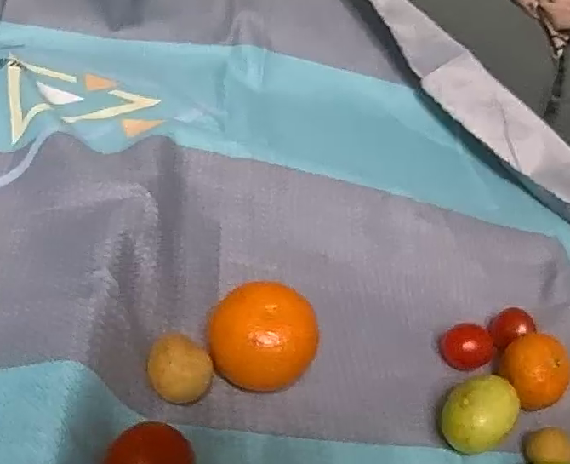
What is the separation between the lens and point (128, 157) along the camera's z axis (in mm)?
281

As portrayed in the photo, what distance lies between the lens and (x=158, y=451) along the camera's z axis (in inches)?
6.17

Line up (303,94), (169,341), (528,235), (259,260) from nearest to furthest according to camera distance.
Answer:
(169,341), (259,260), (528,235), (303,94)

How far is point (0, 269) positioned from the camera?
0.223 metres

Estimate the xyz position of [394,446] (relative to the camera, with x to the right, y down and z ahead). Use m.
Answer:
(0.051, 0.095, 0.219)

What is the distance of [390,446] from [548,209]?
380mm

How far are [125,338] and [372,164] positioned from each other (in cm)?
28.4

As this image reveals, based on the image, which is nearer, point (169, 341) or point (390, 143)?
point (169, 341)

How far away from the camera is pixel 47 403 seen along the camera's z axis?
0.499 ft

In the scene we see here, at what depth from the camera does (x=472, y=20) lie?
1.789 ft

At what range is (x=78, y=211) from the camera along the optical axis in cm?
24.5

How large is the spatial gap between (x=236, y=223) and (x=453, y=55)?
0.366 meters

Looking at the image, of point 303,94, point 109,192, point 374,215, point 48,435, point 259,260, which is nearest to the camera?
point 48,435

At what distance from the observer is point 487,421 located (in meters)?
0.214

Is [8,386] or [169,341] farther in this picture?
[169,341]

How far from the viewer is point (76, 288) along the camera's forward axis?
19.8cm

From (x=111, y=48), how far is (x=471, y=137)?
14.86 inches

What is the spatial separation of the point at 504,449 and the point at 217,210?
0.201 m

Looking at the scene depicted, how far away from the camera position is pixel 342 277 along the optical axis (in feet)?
0.961

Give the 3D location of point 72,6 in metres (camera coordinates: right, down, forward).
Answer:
(-0.205, -0.238, 0.467)

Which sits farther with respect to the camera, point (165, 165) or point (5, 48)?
point (5, 48)

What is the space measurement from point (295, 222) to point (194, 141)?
78mm

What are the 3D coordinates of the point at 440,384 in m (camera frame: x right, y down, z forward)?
(0.082, 0.077, 0.259)
